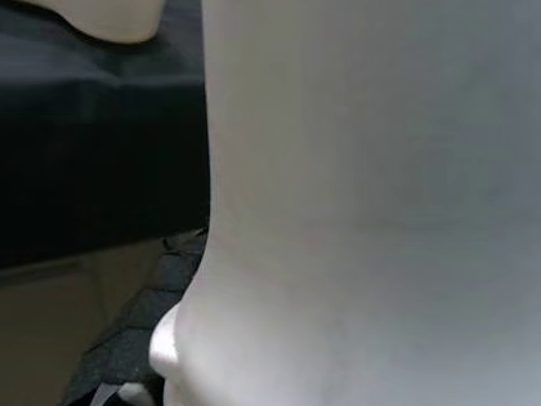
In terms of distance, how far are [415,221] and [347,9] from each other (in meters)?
0.022

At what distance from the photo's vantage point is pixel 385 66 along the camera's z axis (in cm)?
4.7

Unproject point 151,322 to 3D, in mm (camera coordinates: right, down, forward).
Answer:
(-16, 16, 73)

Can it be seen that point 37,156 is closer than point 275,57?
No

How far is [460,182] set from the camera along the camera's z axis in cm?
5.1

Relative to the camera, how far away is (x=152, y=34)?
0.933 feet

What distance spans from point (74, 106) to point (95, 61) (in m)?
0.025

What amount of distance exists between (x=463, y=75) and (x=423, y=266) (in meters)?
0.020

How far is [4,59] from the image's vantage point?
23.6cm

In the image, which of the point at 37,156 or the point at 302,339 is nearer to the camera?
the point at 302,339

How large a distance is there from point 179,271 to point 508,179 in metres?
0.052

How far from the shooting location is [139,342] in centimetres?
7.0

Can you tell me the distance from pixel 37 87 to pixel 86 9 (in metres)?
0.056

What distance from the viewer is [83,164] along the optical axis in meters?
0.269

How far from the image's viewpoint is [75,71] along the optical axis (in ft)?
0.813

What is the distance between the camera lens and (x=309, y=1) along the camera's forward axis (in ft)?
0.151

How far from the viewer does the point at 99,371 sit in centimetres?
6.7

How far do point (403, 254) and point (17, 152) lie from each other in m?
0.237

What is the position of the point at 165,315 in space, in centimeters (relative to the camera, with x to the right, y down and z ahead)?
(-1.4, 1.5, 7.2)

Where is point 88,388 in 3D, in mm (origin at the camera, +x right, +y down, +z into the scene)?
(-21, 22, 65)
